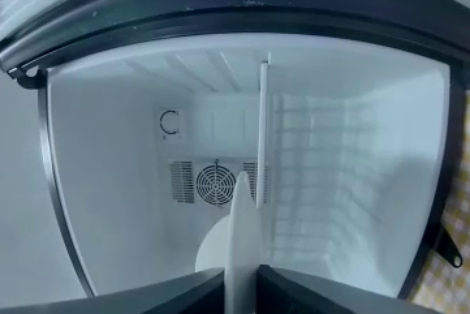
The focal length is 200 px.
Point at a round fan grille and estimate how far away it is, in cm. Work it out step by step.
Location: (216, 183)
Opposite edges: (207, 202), (224, 168)
Size in the image = sqrt((224 - 207)^2 + (202 - 168)^2) = 38 px
Physical size ≈ 7.8 cm
Depth = focal length * physical size / size in the image = 200 * 7.8 / 38 = 41.1 cm
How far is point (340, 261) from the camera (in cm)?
35.0
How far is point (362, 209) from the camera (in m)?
0.287
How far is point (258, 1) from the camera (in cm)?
8.9
